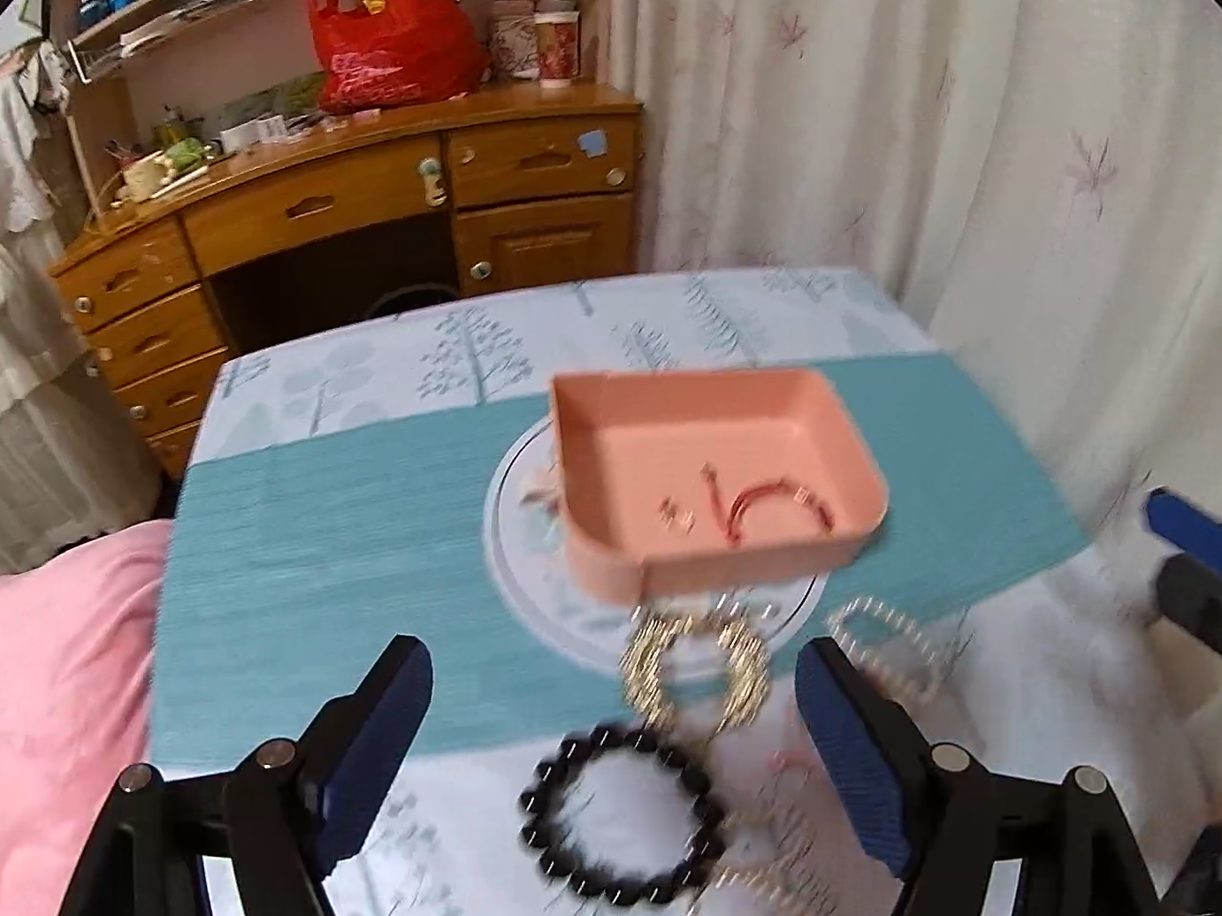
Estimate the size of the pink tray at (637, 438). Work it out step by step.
Real size ≈ 18.0 cm
Opposite edges: (563, 492), (874, 462)
Size in pixels = sqrt((874 - 563)^2 + (492 - 462)^2) = 312 px
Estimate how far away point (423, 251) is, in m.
0.925
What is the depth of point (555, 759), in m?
0.221
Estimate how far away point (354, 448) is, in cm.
34.1
